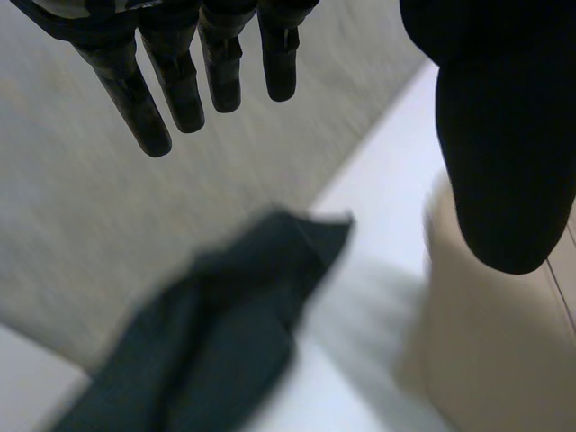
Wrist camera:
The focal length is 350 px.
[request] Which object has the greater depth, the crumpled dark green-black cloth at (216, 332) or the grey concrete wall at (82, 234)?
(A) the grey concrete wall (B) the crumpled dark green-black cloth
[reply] A
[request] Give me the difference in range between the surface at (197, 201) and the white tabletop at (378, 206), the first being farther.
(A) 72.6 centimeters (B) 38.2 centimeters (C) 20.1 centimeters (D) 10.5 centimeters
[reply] D
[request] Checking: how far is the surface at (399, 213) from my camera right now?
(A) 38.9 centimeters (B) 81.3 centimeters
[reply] A
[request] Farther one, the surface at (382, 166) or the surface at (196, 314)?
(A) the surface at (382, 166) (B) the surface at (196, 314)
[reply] A
